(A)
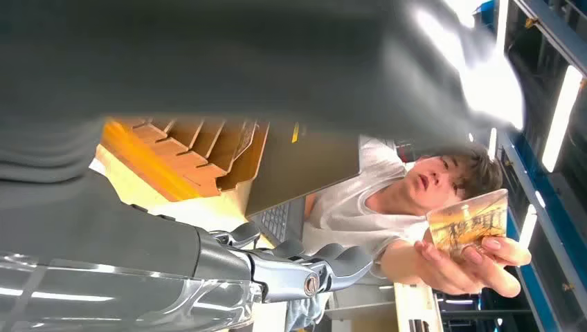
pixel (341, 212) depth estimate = 802 mm.
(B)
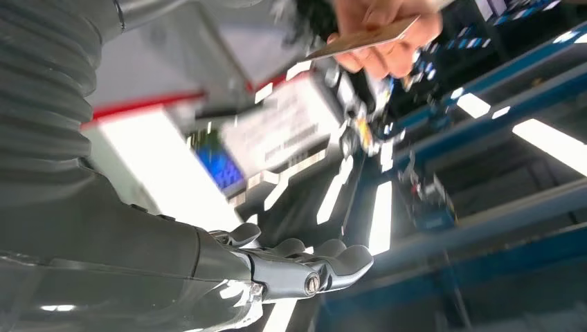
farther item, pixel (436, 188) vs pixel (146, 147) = Pixel (146, 147).
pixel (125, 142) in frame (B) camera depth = 2987 mm.
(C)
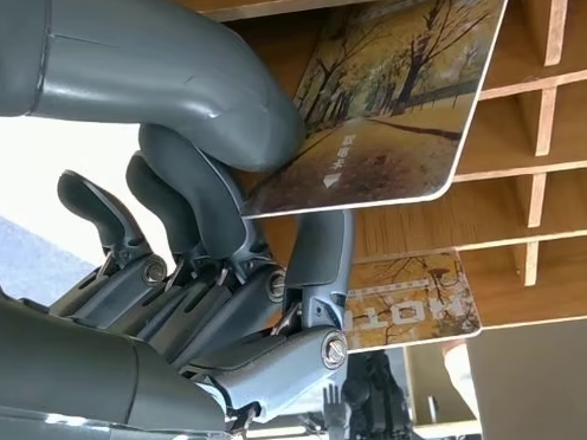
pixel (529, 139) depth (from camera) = 147 mm.
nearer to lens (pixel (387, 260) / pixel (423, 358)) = Pixel (387, 260).
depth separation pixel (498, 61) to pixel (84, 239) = 280 mm.
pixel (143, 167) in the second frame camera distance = 3037 mm.
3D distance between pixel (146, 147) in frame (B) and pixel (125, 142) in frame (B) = 214 mm.
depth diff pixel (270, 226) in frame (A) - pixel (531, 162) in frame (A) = -3008 mm.
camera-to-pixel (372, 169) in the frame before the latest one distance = 3811 mm.
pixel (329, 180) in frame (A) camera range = 474 mm.
